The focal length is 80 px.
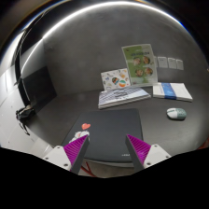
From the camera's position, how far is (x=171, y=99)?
1.133ft

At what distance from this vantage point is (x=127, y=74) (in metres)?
0.592

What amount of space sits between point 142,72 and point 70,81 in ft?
2.241

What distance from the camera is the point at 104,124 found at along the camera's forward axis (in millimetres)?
323

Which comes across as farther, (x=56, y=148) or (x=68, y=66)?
(x=68, y=66)

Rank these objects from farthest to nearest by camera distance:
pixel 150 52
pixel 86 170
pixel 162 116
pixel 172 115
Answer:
pixel 86 170 → pixel 150 52 → pixel 162 116 → pixel 172 115

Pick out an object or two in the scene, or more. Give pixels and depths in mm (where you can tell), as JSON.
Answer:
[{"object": "grey desk", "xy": [74, 103], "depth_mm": 595}, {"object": "blue-edged booklet", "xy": [173, 92], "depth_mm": 361}, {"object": "pale grey-green rounded computer mouse", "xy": [176, 114]}]

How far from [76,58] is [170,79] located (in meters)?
0.852

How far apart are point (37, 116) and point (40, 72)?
0.520m

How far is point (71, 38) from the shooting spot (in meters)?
0.533

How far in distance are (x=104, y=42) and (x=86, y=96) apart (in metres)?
0.475

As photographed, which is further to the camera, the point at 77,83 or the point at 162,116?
the point at 77,83

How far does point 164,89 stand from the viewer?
0.414 metres

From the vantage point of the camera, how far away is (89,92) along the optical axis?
2.370 feet

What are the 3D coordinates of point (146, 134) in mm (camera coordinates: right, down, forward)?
(137, 98, 233)

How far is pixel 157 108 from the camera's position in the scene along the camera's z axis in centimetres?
32.2

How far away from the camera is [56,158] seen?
0.063 metres

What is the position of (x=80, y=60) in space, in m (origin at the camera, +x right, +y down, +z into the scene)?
(-0.216, -0.398, 0.637)
